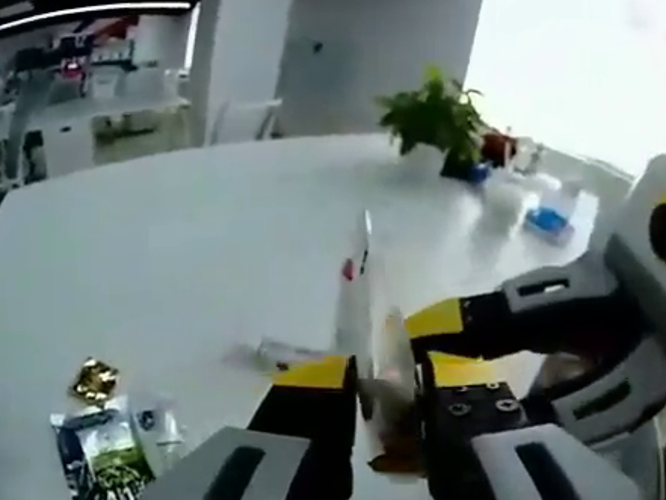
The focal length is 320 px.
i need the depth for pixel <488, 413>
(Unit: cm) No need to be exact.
Approx. 7 cm
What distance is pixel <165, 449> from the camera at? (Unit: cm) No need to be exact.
Approx. 23 cm
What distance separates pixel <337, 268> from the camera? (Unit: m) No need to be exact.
Approx. 0.56 m
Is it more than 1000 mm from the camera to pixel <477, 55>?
Yep
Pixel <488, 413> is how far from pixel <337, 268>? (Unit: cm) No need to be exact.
Approx. 49 cm
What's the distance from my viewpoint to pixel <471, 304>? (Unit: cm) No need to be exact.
Approx. 14 cm
